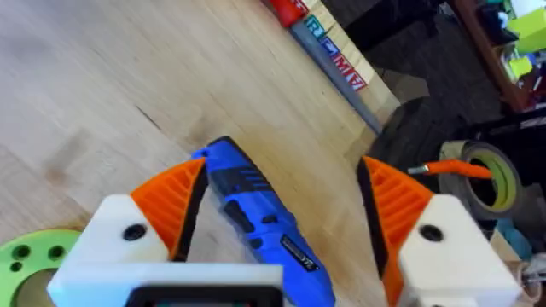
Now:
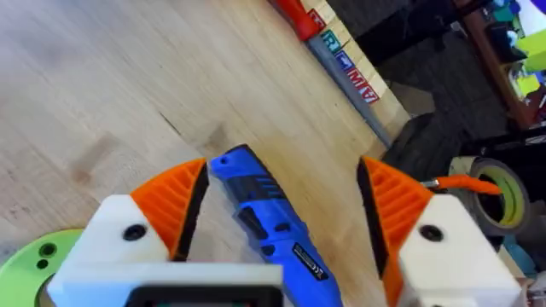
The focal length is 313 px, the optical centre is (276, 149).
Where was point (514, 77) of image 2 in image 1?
[507, 59]
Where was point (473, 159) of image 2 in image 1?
[463, 143]
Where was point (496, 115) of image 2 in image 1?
[491, 99]
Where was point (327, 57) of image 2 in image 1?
[311, 44]
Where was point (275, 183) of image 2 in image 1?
[261, 175]
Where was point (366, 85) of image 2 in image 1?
[353, 71]
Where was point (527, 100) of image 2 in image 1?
[520, 82]
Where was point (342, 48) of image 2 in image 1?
[326, 33]
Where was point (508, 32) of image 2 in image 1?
[499, 14]
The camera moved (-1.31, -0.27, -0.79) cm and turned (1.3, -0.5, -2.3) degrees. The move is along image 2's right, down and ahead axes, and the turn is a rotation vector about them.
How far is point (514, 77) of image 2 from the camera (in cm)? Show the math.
In image 1: (507, 59)
Lens distortion: small
With the camera's turn undone = (507, 59) rotated by (-1.3, 0.5, 2.3) degrees = (513, 75)
Shift in y = 75 − 77 = -2 px, too small to triangulate
Depth ≈ 110.7 cm
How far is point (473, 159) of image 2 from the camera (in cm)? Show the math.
In image 1: (463, 143)
Lens distortion: small
With the camera's turn undone = (463, 143) rotated by (-1.3, 0.5, 2.3) degrees = (467, 158)
Shift in x = 467 − 473 = -6 px, too small to triangulate
Depth ≈ 42.0 cm
